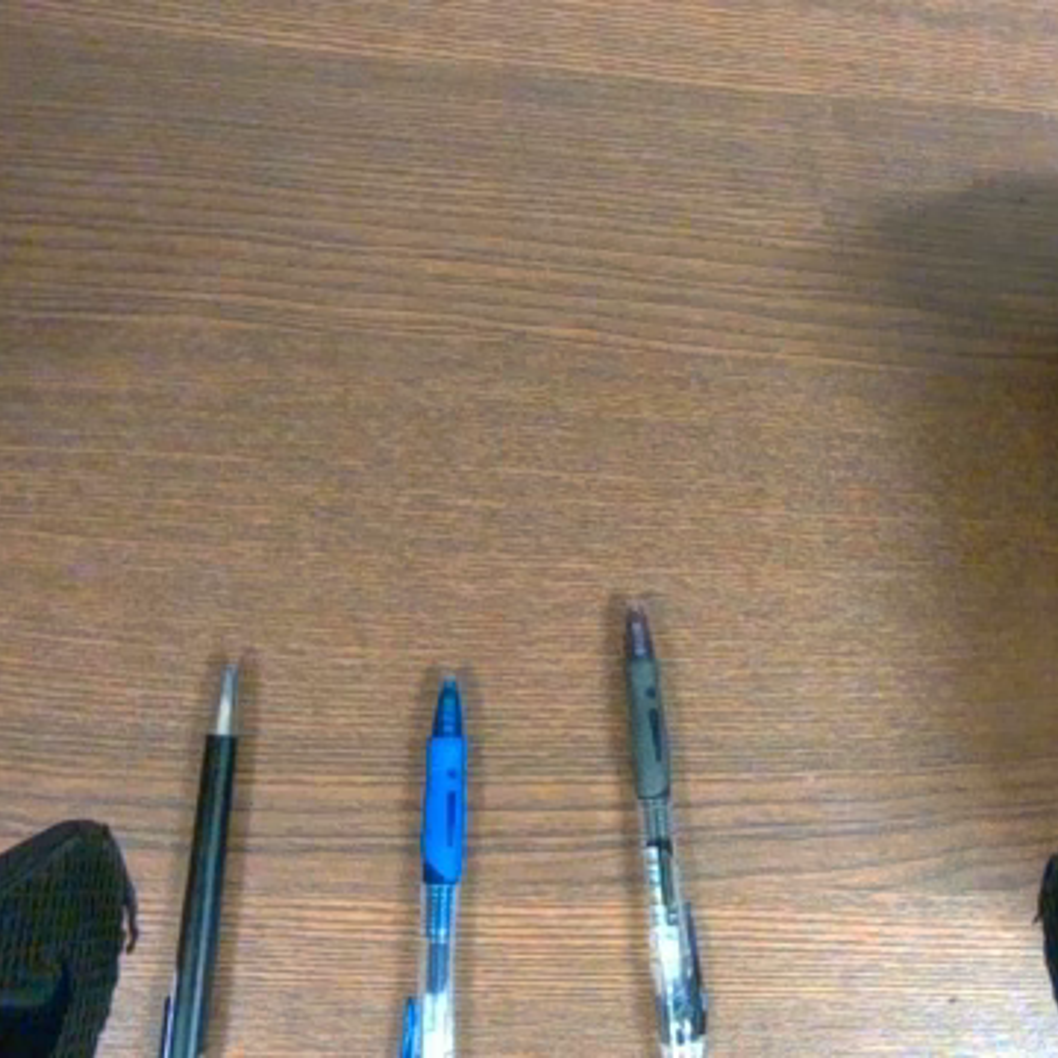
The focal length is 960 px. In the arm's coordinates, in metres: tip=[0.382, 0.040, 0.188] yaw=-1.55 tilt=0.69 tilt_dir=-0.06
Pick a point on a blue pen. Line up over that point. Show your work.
Blue pen: at (442, 818)
Where the gripper would land: (549, 792)
Error right in the picture ~ -0.030 m
Error up in the picture ~ -0.007 m
Picture right, in the arm's axes = (cos(yaw), sin(yaw)) = (cos(-1.55), sin(-1.55)) = (0.021, -1.000)
Picture up, in the arm's axes = (-sin(yaw), cos(yaw)) = (1.000, 0.021)
Move = error right * picture right + error up * picture up = -0.030 * (0.021, -1.000) + (-0.007) * (1.000, 0.021) = (-0.008, 0.030) m
Target = tip + move = (0.382, 0.040) + (-0.008, 0.030) = (0.374, 0.070) m
Distance to move = sqrt((-0.008)**2 + 0.030**2) = 0.031 m
Lined up before the move (within 0.02 m)? 0.031 >= 0.02, so no
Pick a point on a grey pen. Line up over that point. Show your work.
Grey pen: at (671, 915)
Where the gripper would land: (549, 792)
Error right in the picture ~ 0.036 m
Error up in the picture ~ -0.035 m
Picture right, in the arm's axes = (cos(yaw), sin(yaw)) = (cos(-1.55), sin(-1.55)) = (0.021, -1.000)
Picture up, in the arm's axes = (-sin(yaw), cos(yaw)) = (1.000, 0.021)
Move = error right * picture right + error up * picture up = 0.036 * (0.021, -1.000) + (-0.035) * (1.000, 0.021) = (-0.034, -0.037) m
Target = tip + move = (0.382, 0.040) + (-0.034, -0.037) = (0.348, 0.003) m
Distance to move = sqrt((-0.034)**2 + (-0.037)**2) = 0.050 m
Lined up before the move (within 0.02 m)? 0.050 >= 0.02, so no
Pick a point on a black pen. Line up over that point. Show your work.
Black pen: at (189, 1003)
Where the gripper would land: (549, 792)
Error right in the picture ~ -0.098 m
Error up in the picture ~ -0.058 m
Picture right, in the arm's axes = (cos(yaw), sin(yaw)) = (cos(-1.55), sin(-1.55)) = (0.021, -1.000)
Picture up, in the arm's axes = (-sin(yaw), cos(yaw)) = (1.000, 0.021)
Move = error right * picture right + error up * picture up = -0.098 * (0.021, -1.000) + (-0.058) * (1.000, 0.021) = (-0.060, 0.097) m
Target = tip + move = (0.382, 0.040) + (-0.060, 0.097) = (0.322, 0.137) m
Distance to move = sqrt((-0.060)**2 + 0.097**2) = 0.114 m
Lined up before the move (within 0.02 m)? 0.114 >= 0.02, so no
